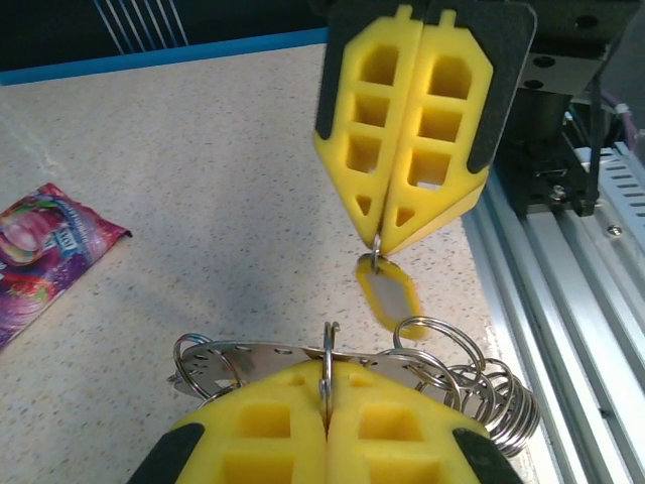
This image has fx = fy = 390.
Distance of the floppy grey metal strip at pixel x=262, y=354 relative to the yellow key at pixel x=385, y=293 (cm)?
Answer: About 4.7 cm, straight-line.
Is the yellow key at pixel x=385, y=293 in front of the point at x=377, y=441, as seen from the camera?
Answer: no
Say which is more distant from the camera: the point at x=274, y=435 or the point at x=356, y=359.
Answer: I think the point at x=356, y=359.
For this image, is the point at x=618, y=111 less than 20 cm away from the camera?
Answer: no
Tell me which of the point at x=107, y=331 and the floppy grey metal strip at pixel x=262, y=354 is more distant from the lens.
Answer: I think the point at x=107, y=331.
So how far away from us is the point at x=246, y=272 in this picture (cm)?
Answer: Somewhere near 33.2 cm.
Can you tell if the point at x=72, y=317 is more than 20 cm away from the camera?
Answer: yes
